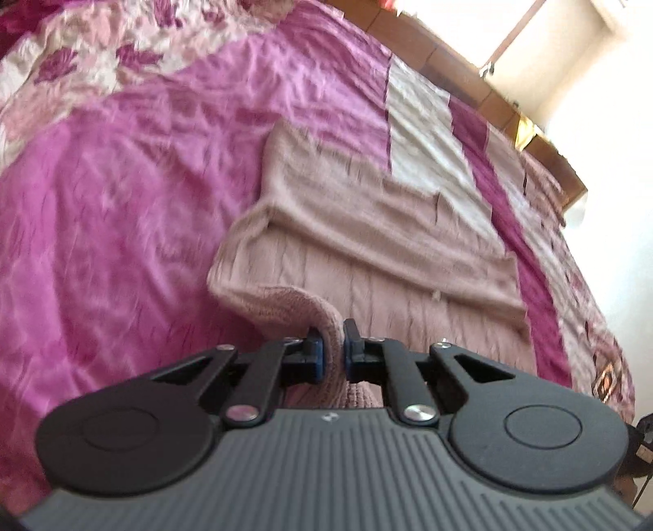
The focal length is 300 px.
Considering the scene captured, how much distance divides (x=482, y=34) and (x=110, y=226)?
3.22m

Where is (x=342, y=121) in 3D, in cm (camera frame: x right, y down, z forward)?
(2.1, -24.5, 53.9)

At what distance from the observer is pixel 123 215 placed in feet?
0.67

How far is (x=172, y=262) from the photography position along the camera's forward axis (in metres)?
0.21

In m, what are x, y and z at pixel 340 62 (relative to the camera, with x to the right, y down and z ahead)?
(0.027, -0.550, 0.764)

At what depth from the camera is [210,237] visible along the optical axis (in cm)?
23.7

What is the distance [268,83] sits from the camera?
480 mm

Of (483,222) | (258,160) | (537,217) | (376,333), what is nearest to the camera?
(376,333)

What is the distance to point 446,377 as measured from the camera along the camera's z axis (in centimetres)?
7.7

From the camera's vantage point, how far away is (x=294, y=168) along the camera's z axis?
0.34 meters

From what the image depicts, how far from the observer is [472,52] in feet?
7.26

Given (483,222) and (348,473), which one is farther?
(483,222)

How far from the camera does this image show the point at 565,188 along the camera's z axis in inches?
75.14

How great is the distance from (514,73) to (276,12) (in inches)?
104.66

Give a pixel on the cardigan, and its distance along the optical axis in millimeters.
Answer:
(367,229), 340 millimeters

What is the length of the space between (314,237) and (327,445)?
0.24 meters

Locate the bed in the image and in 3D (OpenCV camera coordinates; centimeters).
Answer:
(123, 213), at (-17.1, -3.1, 20.5)

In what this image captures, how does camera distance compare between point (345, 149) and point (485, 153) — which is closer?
point (345, 149)

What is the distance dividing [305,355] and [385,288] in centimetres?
21.6
